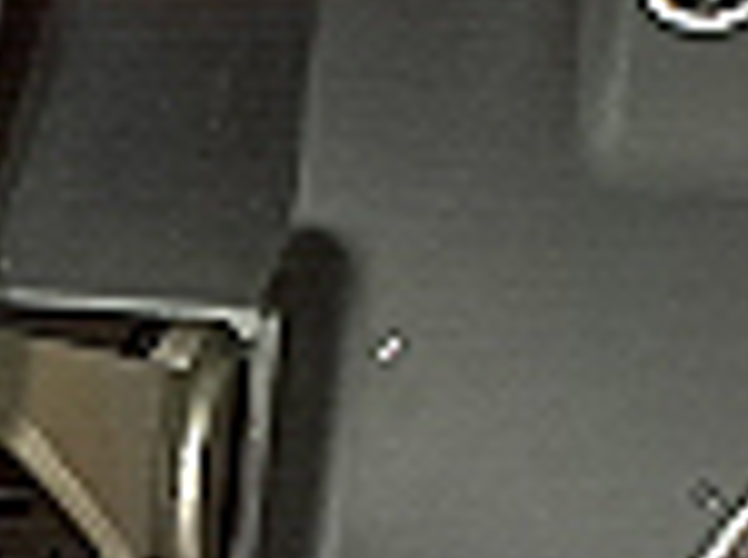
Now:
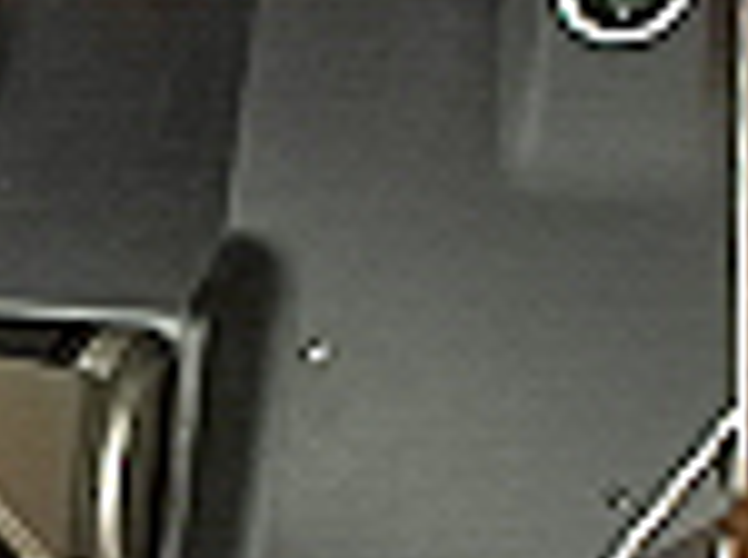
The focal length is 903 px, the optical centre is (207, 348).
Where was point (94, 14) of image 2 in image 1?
[152, 3]
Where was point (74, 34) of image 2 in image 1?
[132, 23]
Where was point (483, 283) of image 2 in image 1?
[564, 277]
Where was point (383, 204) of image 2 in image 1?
[458, 195]
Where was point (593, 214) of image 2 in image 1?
[679, 205]
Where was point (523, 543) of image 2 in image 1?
[608, 543]
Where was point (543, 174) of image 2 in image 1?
[626, 164]
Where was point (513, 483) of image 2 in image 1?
[597, 482]
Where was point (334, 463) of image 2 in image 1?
[409, 460]
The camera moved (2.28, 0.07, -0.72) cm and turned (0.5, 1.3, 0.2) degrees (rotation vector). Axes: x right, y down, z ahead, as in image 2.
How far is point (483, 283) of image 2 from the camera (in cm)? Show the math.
Same point in image 1: (564, 277)
Lens distortion: small
Corrected for the turn = (564, 277) rotated by (-0.5, -1.3, -0.2) degrees = (540, 284)
Disparity in x = 540 − 483 = 57 px
Pixels from centre = 540 − 207 = 333 px
Depth = (focal length × move right − pixels from centre × move ahead) ÷ disparity = (903 × 2.28 − 333 × (-0.72)) ÷ 57 = (2058.84 − (-239.76)) ÷ 57 = 2298.6 ÷ 57 = 40.3 cm
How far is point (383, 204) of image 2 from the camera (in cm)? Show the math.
Same point in image 1: (458, 195)
Lens distortion: small
Corrected for the turn = (458, 195) rotated by (-0.5, -1.3, -0.2) degrees = (435, 203)
Disparity in x = 435 − 383 = 52 px
Pixels from centre = 435 − 207 = 228 px
Depth = (focal length × move right − pixels from centre × move ahead) ÷ disparity = (903 × 2.28 − 228 × (-0.72)) ÷ 52 = (2058.84 − (-164.16)) ÷ 52 = 2223 ÷ 52 = 42.8 cm
